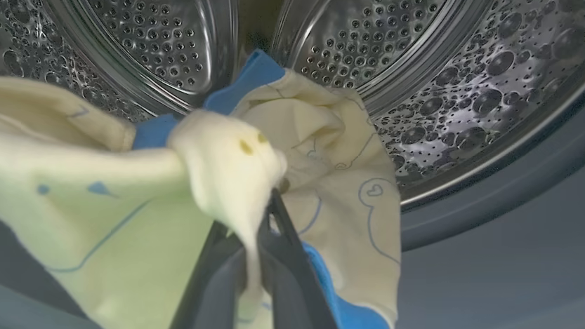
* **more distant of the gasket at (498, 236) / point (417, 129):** point (417, 129)
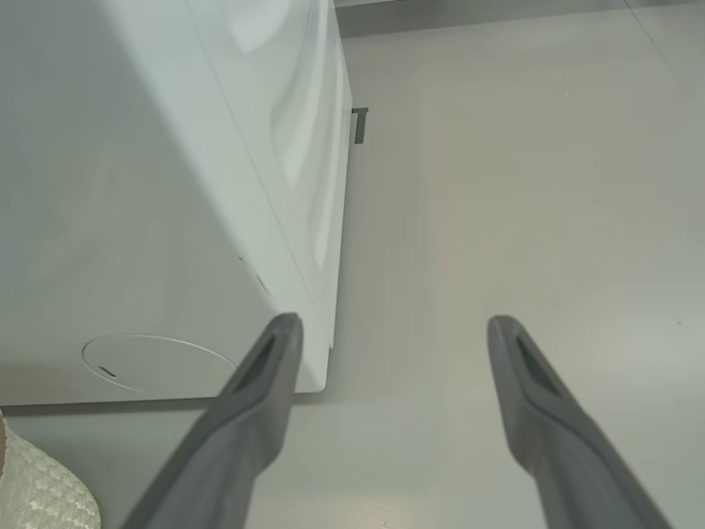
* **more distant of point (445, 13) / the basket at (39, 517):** point (445, 13)
